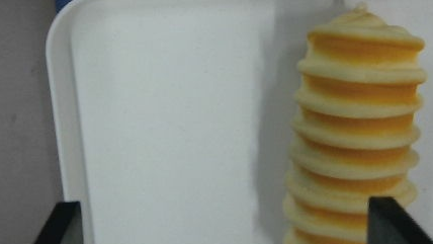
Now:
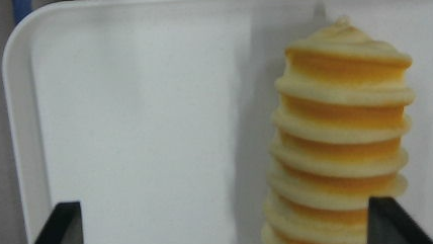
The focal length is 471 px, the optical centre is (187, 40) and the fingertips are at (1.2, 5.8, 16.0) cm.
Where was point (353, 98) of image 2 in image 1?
[371, 77]
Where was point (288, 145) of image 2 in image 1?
[310, 120]
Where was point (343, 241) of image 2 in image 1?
[360, 208]
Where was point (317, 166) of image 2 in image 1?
[337, 139]
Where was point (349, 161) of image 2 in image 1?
[367, 134]
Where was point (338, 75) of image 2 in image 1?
[357, 56]
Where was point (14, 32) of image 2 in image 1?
[57, 19]
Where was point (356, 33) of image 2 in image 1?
[373, 19]
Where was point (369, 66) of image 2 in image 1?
[385, 47]
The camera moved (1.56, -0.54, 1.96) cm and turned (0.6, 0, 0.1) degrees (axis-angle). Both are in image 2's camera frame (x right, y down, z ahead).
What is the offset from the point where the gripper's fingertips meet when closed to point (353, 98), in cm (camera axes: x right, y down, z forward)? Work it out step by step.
Same point in image 1: (371, 77)
Lens distortion: small
Without the rotation = (371, 77) rotated by (-0.6, 0, -0.1) degrees = (371, 82)
Disparity in x = 371 - 353 = 18 px
Pixels from centre = 371 - 187 = 184 px
Depth = (focal length * move right - pixels from centre * move ahead) / disparity = (471 * 1.56 - 184 * 1.96) / 18 = (734.76 - 360.64) / 18 = 374.12 / 18 = 20.8 cm
Right of the camera = (x - centre x) * depth / focal length = (353 - 187) * 20.8 / 471 = 7.3 cm
Down from the camera = (y - centre y) * depth / focal length = (98 - 40) * 20.8 / 471 = 2.6 cm
Offset = (right, down, depth) - fingertips = (7.3, 2.6, 20.8) - (1.2, 5.8, 16.0) = (6.1, -3.2, 4.8) cm
Between the fingers? no
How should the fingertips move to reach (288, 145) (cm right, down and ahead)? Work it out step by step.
Same point in image 1: (310, 120)
Lens distortion: small
Without the rotation = (310, 120) rotated by (-0.6, 0, -0.1) degrees = (310, 125)
Disparity in x = 310 - 288 = 22 px
Pixels from centre = 310 - 187 = 123 px
Depth = (focal length * move right - pixels from centre * move ahead) / disparity = (471 * 1.56 - 123 * 1.96) / 22 = (734.76 - 241.08) / 22 = 493.68 / 22 = 22.4 cm
Right of the camera = (x - centre x) * depth / focal length = (288 - 187) * 22.4 / 471 = 4.8 cm
Down from the camera = (y - centre y) * depth / focal length = (145 - 40) * 22.4 / 471 = 5.0 cm
Offset = (right, down, depth) - fingertips = (4.8, 5.0, 22.4) - (1.2, 5.8, 16.0) = (3.6, -0.8, 6.4) cm
Between the fingers? no
